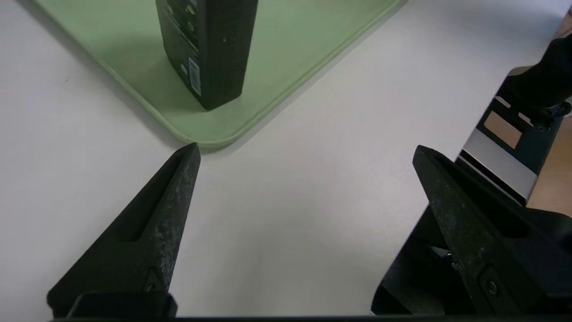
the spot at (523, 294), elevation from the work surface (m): 0.136
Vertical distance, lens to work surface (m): 0.196
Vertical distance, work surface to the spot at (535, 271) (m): 0.140
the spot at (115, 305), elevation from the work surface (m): 0.125
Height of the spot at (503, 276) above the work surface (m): 0.131
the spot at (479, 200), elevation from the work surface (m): 0.124
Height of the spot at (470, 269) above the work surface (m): 0.118
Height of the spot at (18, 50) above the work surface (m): 0.000
